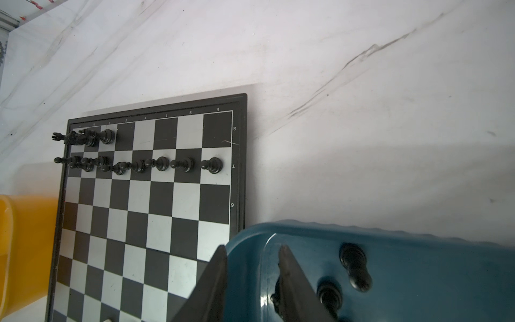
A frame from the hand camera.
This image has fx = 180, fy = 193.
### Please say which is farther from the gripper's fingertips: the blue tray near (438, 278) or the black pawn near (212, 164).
The blue tray

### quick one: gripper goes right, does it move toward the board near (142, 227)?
No

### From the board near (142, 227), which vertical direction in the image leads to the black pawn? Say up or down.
Up

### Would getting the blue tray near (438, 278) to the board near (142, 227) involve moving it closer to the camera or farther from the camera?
Farther

